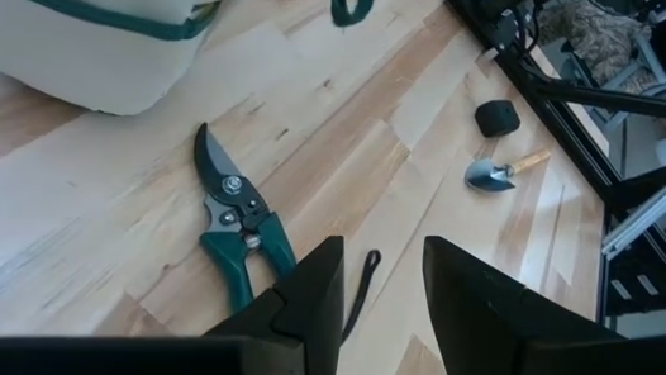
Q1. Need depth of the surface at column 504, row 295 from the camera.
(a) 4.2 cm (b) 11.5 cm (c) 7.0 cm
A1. (c) 7.0 cm

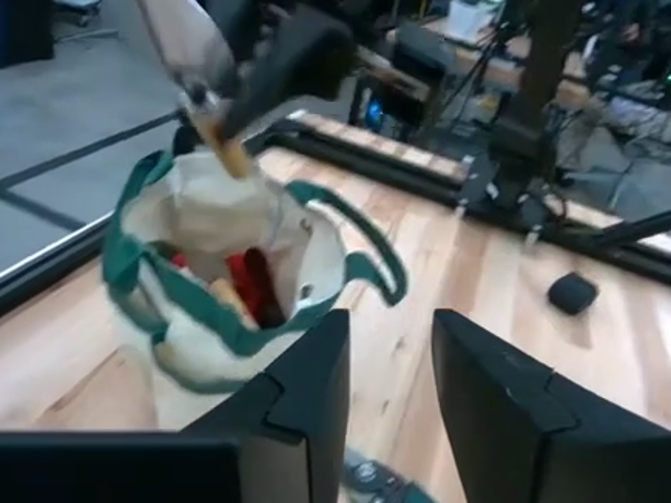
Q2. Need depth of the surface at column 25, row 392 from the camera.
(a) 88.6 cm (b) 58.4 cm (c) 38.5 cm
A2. (c) 38.5 cm

